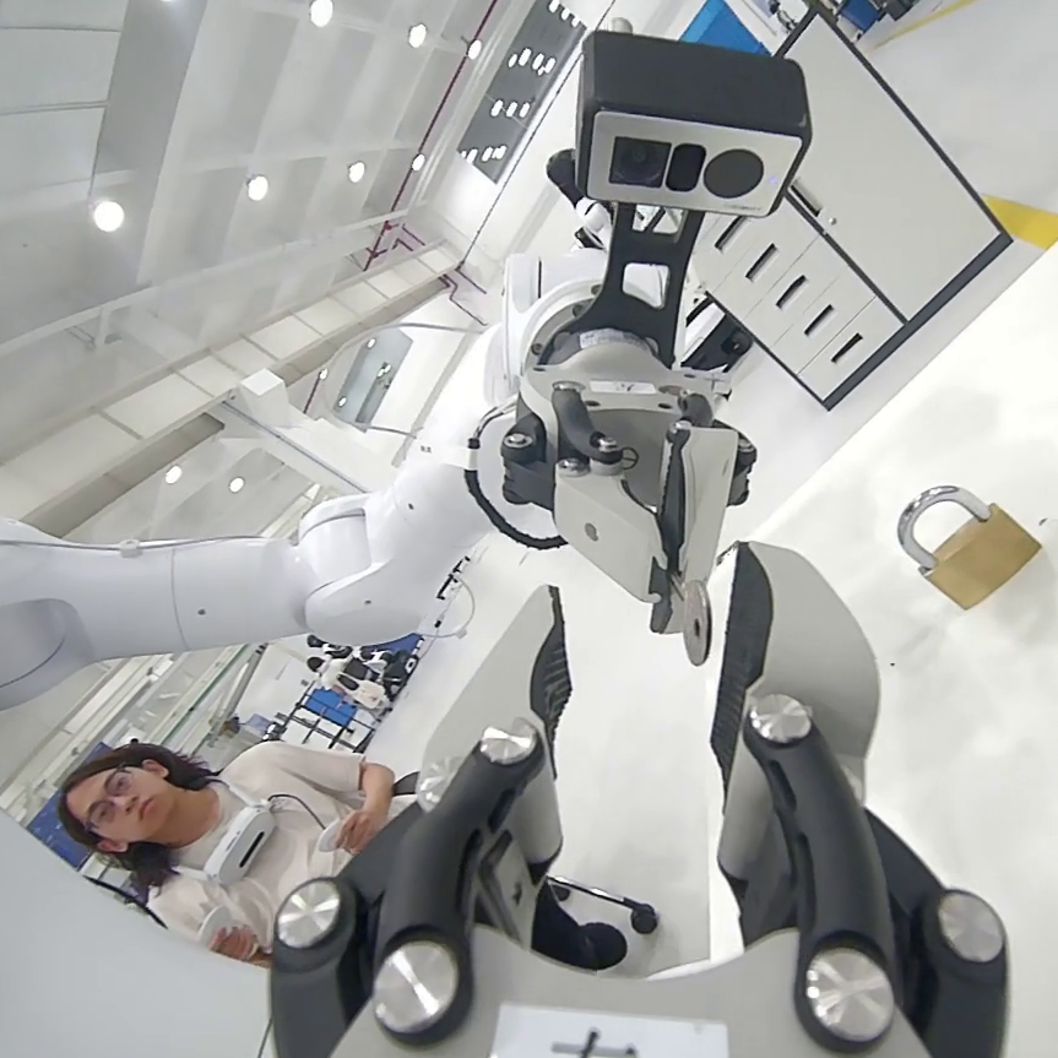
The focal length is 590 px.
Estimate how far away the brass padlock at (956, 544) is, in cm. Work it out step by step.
Actual span: about 4.5 cm
Endpoints: (924, 577), (996, 505)
Span in the image = sqrt((996 - 924)^2 + (577 - 505)^2) = 102 px
Distance from the camera = focal length * actual span / span in the image = 590 * 4.5 / 102 = 26.0 cm
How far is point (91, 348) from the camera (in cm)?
345.3
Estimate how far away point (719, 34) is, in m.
1.55
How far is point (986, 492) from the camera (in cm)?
31.5
